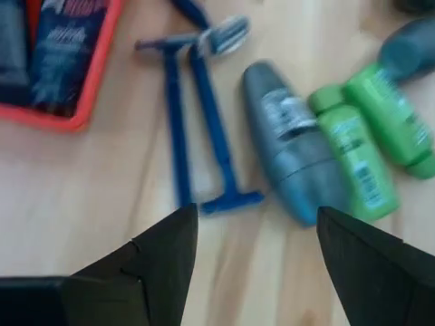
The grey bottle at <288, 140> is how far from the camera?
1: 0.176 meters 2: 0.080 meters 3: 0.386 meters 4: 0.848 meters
1: 0.176 meters
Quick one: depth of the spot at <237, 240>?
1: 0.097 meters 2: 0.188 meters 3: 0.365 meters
2: 0.188 meters
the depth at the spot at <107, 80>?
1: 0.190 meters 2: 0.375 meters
1: 0.190 meters
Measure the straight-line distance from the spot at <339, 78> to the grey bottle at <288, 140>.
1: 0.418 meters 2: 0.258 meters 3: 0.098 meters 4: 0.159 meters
3: 0.098 meters
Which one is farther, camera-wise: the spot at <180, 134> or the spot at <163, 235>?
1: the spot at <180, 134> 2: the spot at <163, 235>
1: the spot at <180, 134>
